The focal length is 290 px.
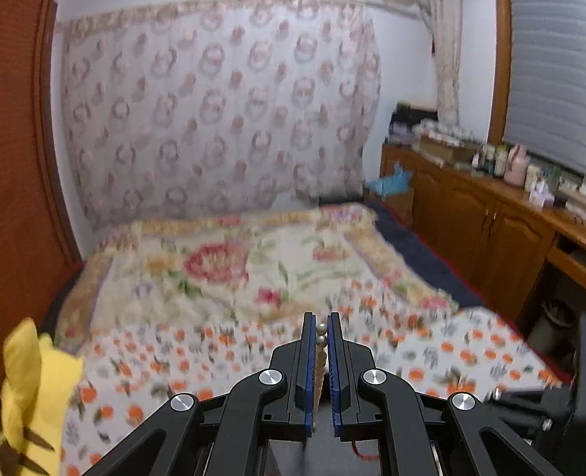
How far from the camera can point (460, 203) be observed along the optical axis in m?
1.441

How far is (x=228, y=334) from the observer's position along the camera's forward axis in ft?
2.321

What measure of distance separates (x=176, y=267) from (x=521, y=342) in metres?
1.071

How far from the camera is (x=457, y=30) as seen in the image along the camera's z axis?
1.423 meters

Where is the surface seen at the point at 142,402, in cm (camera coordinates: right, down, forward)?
(-19.3, 19.8, 27.3)

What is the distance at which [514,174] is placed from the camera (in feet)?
4.133

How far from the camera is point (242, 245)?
1.161 m

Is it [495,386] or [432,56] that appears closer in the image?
[495,386]

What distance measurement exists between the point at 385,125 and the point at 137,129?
185.1cm

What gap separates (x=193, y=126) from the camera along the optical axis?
1.722 metres

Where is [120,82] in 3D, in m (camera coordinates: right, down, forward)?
(-1.164, -1.024, 1.417)

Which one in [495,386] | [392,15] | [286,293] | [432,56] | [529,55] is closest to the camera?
[495,386]

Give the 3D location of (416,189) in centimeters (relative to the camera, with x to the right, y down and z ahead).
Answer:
(84.6, -34.2, 182.3)

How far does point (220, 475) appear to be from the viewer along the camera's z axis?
0.143 feet

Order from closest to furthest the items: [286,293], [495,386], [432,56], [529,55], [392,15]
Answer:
[495,386] → [286,293] → [529,55] → [392,15] → [432,56]

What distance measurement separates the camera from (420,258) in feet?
3.471

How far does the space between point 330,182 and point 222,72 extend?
1154 mm

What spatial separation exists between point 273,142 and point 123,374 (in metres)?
1.779

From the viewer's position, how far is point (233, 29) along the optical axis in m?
1.482

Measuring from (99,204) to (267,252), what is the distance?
1493 mm

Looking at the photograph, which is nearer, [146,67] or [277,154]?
[146,67]

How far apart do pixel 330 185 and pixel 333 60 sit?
96.5 cm

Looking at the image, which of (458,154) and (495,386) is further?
(458,154)
